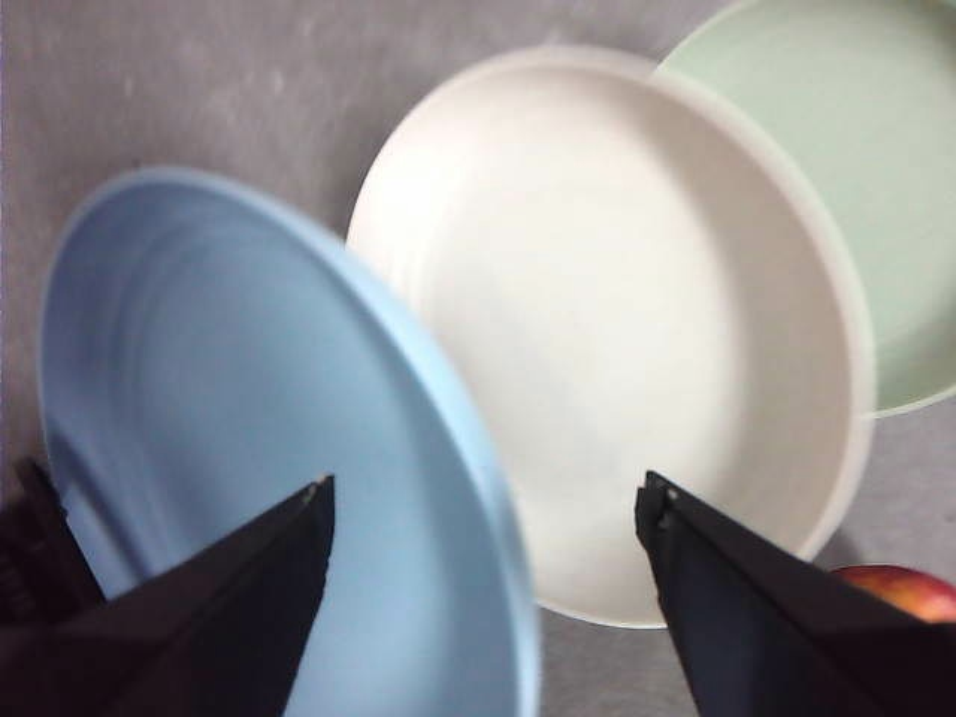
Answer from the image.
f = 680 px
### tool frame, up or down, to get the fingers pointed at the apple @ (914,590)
Down

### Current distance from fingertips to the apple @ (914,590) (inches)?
9.8 in

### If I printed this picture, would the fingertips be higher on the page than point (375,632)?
Yes

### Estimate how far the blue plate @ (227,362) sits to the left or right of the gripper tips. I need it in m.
Left by 0.081 m

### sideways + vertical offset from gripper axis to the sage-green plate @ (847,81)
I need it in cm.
Right by 16.5 cm, then up by 8.2 cm

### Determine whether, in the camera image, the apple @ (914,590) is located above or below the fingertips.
Below

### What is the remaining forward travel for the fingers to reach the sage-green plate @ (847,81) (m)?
0.224 m

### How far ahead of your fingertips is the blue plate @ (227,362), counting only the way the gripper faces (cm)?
8.2 cm

